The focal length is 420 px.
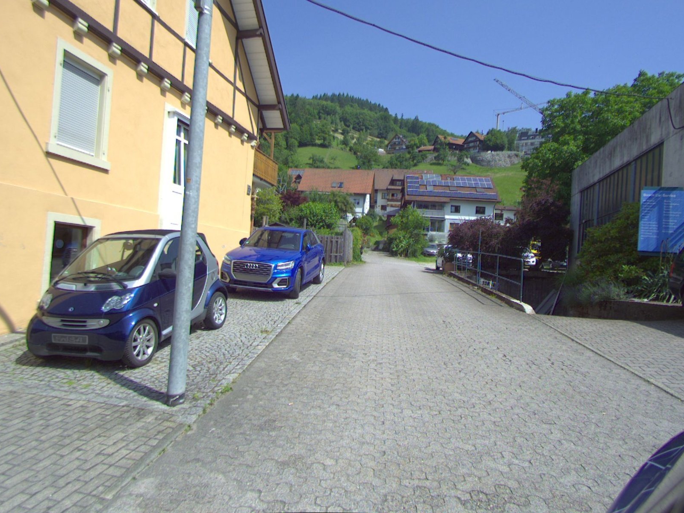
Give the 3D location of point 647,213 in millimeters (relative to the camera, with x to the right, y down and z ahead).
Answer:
(7237, -981, 10517)

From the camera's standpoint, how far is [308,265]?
33.8 feet

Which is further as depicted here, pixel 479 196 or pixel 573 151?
pixel 479 196

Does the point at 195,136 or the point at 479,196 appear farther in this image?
the point at 479,196

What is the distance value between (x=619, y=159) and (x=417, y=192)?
5600 centimetres

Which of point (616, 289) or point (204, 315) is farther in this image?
point (616, 289)

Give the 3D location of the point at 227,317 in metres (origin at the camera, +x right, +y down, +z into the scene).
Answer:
(-1.89, 0.96, 6.86)

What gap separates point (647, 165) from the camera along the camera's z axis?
13342 millimetres

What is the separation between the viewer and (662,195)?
34.3 feet

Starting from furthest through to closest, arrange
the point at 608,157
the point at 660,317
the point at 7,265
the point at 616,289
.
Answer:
the point at 608,157, the point at 616,289, the point at 660,317, the point at 7,265

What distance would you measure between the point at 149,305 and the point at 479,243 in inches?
698

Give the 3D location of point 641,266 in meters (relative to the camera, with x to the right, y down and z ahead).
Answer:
(7.13, 0.23, 10.58)

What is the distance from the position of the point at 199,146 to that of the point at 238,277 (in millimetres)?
5362

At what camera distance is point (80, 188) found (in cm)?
718

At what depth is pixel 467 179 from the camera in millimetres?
73695

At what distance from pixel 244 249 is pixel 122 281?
460 centimetres

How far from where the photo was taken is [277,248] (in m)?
9.79

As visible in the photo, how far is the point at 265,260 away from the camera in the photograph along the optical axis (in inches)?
352

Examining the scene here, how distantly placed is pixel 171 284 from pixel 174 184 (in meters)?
4.88

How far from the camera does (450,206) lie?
230ft

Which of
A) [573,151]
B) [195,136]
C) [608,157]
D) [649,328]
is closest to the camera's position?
[195,136]

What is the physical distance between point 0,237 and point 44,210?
804 millimetres

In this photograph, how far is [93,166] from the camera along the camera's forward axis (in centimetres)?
738
